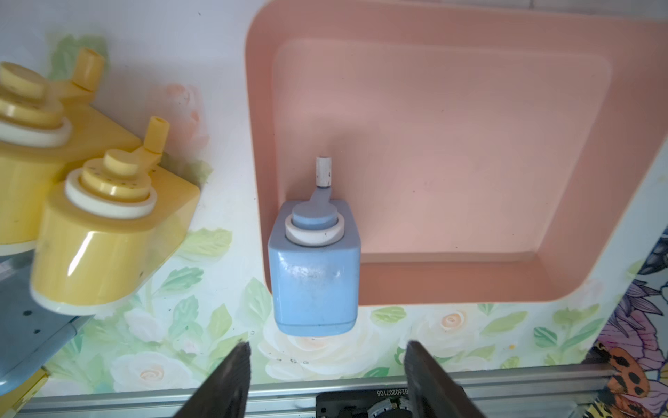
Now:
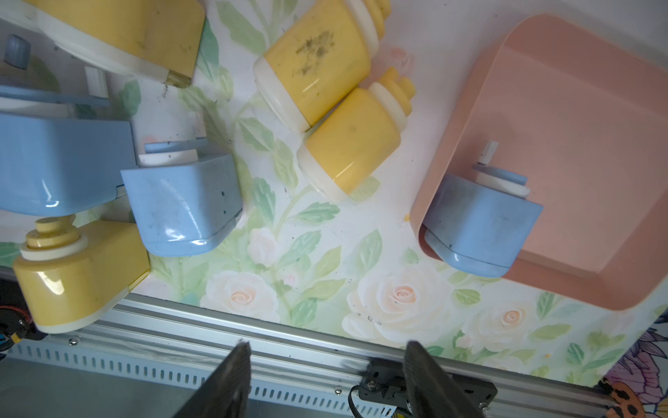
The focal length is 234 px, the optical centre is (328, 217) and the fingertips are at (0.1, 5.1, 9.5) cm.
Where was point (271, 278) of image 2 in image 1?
[171, 351]
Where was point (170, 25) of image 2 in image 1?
out of view
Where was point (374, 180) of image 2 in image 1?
[223, 231]
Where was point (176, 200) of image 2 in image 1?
out of view
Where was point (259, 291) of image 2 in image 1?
[165, 365]
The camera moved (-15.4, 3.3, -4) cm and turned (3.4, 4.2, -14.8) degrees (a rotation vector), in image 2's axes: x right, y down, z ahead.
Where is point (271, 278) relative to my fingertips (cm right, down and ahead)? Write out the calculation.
Match in image 1: (171, 351)
Lens distortion: small
Corrected for the turn = (171, 351) rotated by (-3.4, -4.2, 14.8) degrees = (105, 327)
Disparity in x = 105 - 271 = -166 px
Pixels from centre = 105 - 328 = -223 px
Depth = (focal length · move right - pixels from centre · move ahead) / disparity = (234 · (-15.4) - (-223) · (-4)) / (-166) = (-3603.6 - 892) / (-166) = -4495.6 / (-166) = 27.1 cm
Right of the camera ≈ -6.5 cm
Down from the camera ≈ 6.6 cm
From the fingertips = (right, down, depth) - fingertips = (-6.5, 6.6, 27.1) - (0.1, 5.1, 9.5) = (-6.6, 1.5, 17.6) cm
Would the fingertips close on that exact spot? no
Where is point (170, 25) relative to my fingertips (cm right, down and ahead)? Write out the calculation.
Match in image 1: out of view, so can't triangulate
Depth by eye ≈ 15.5 cm
Right of the camera ≈ -10.5 cm
Down from the camera ≈ -11.9 cm
From the fingertips = (right, down, depth) - fingertips = (-10.5, -11.9, 15.5) - (0.1, 5.1, 9.5) = (-10.6, -17.0, 6.0) cm
Would the fingertips close on that exact spot? no
